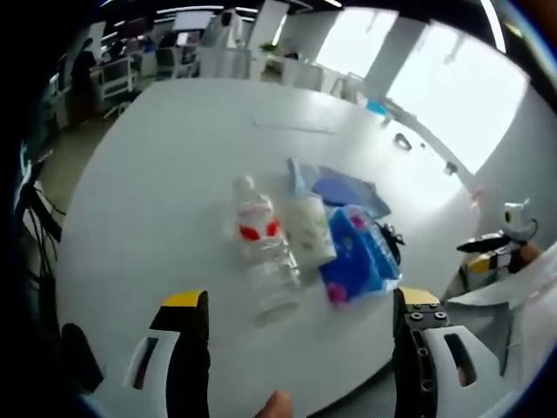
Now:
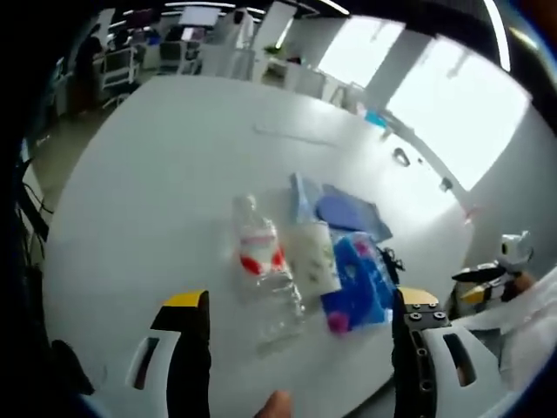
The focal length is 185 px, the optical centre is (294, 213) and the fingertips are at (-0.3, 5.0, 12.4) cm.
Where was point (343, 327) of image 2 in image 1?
[341, 298]
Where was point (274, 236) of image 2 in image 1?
[270, 209]
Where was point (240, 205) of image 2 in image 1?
[239, 186]
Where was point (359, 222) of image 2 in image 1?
[356, 199]
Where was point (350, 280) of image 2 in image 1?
[346, 251]
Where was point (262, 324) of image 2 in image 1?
[260, 293]
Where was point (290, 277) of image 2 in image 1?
[285, 244]
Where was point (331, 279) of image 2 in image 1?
[324, 246]
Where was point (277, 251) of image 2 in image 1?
[272, 221]
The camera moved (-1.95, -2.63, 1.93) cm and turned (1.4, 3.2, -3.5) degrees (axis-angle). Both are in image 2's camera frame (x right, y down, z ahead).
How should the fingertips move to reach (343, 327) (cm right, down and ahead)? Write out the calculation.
Same point in image 1: (341, 298)
Lens distortion: too large to triangulate
Depth by eye ≈ 19.2 cm
Right of the camera ≈ 6.0 cm
Down from the camera ≈ 14.2 cm
Offset = (right, down, depth) − fingertips = (6.0, 14.2, 19.2) − (-0.3, 5.0, 12.4) = (6.3, 9.2, 6.8) cm
Between the fingers? no
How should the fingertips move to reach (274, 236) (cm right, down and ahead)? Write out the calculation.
Same point in image 1: (270, 209)
Lens distortion: small
With the camera's turn undone = (270, 209) rotated by (-1.4, -3.2, 3.5) degrees = (260, 212)
Disparity in y = 212 − 236 = -24 px
Pixels from centre = 212 − 213 = -1 px
Depth = (focal length × move down − pixels from centre × move ahead) / disparity = (185 × (-2.63) − (-1) × 1.93) / (-24) = (-486.55 − (-1.93)) / (-24) = -484.62 / (-24) = 20.2 cm
Right of the camera = (x − centre x) × depth / focal length = (274 − 294) × 20.2 / 185 = -2.2 cm
Down from the camera = (y − centre y) × depth / focal length = (236 − 213) × 20.2 / 185 = 2.5 cm
Offset = (right, down, depth) − fingertips = (-2.2, 2.5, 20.2) − (-0.3, 5.0, 12.4) = (-1.9, -2.5, 7.8) cm
Between the fingers? no
